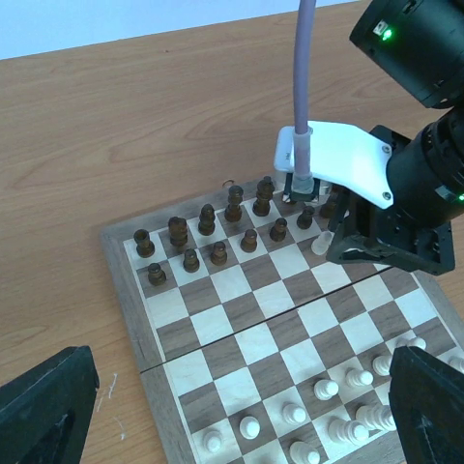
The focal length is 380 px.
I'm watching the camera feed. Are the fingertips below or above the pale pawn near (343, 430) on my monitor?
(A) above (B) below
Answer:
A
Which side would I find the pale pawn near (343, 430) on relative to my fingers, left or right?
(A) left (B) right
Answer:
B
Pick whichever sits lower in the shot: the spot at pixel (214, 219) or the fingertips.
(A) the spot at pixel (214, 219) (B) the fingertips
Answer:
B
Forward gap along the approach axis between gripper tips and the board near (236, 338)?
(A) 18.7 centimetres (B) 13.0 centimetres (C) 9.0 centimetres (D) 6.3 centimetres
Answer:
A
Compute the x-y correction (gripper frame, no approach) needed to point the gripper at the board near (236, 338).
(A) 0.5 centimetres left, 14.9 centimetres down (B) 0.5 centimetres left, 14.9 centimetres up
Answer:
A
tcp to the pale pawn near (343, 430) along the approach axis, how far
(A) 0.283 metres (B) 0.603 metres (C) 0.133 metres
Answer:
C
